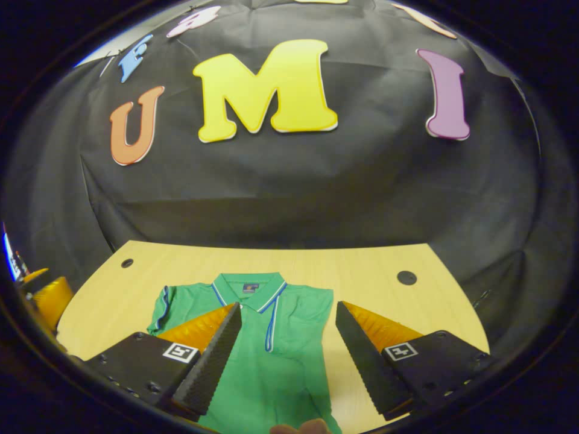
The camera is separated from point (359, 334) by 9.1 cm.
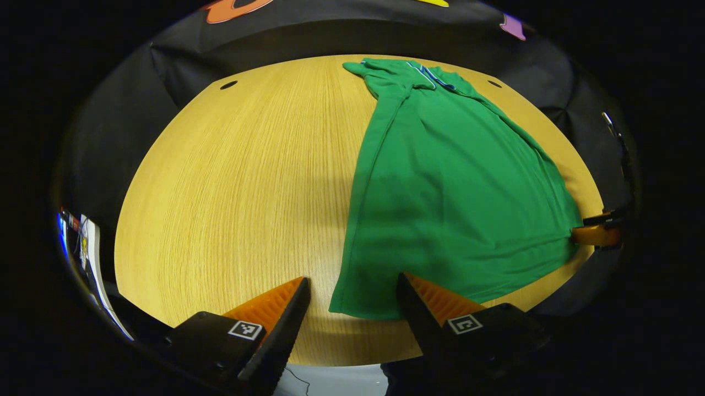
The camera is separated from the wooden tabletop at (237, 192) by 14.9 cm.
